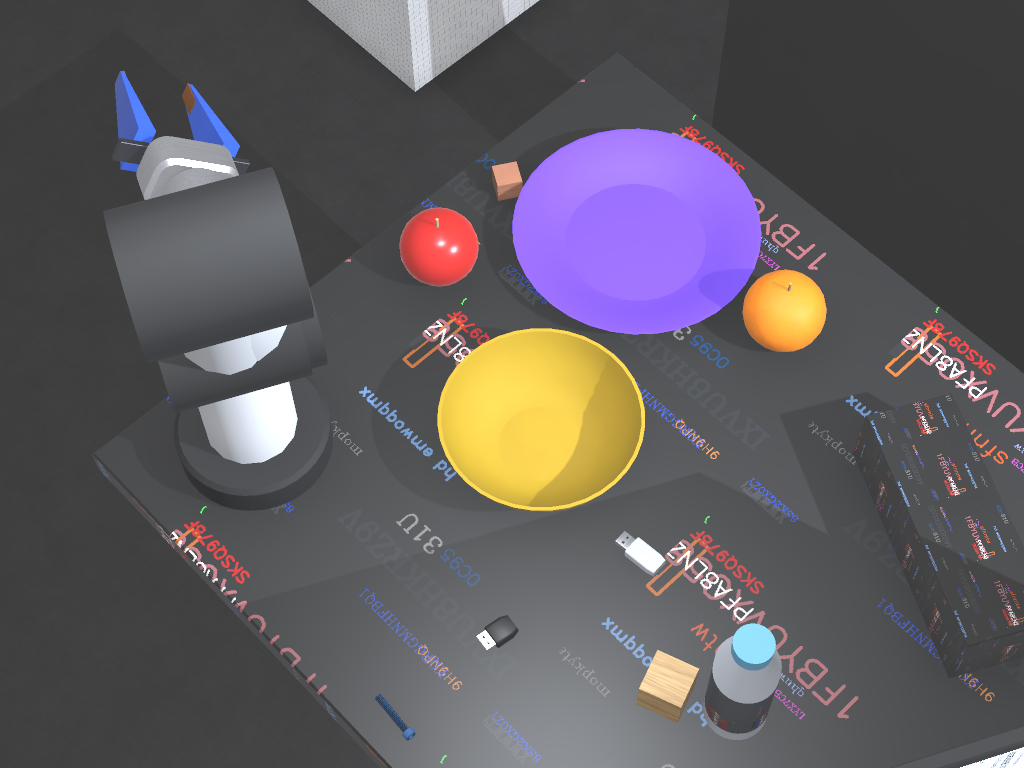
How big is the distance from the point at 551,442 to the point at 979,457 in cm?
34.0

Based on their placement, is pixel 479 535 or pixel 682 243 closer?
pixel 479 535

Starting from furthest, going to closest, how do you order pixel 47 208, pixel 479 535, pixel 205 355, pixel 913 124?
pixel 47 208 > pixel 913 124 > pixel 479 535 > pixel 205 355

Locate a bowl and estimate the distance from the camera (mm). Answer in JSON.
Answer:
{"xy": [541, 419], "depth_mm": 1508}

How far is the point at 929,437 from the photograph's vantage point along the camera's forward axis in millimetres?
1427

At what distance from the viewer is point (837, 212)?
1930 millimetres

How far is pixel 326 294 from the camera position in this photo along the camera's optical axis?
157.5 centimetres

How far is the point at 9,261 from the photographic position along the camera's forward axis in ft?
7.89

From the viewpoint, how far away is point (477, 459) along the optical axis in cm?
148.1

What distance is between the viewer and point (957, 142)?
1700mm

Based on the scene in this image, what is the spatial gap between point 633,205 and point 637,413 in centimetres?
23.4

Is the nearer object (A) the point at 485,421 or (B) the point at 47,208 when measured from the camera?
(A) the point at 485,421

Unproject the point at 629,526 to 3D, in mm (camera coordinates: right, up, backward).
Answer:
(94, -114, -1464)

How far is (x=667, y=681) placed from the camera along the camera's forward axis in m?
1.36

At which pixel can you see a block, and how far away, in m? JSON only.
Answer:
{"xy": [506, 180], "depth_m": 1.606}

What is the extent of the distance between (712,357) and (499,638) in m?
0.31

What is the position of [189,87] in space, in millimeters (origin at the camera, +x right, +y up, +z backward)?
(-271, 249, -1534)

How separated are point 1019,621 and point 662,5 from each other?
1463 millimetres

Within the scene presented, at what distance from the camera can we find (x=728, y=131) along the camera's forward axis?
199.3cm
